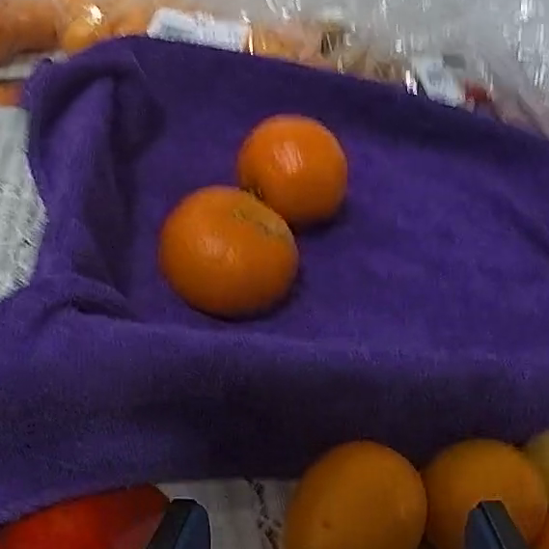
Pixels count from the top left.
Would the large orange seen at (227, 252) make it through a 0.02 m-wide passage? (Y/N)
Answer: N
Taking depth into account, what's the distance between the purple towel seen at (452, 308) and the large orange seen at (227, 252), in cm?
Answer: 9.8 cm
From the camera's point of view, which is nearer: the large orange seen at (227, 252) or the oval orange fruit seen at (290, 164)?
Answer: The large orange
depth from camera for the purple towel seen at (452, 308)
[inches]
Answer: 8.9 in
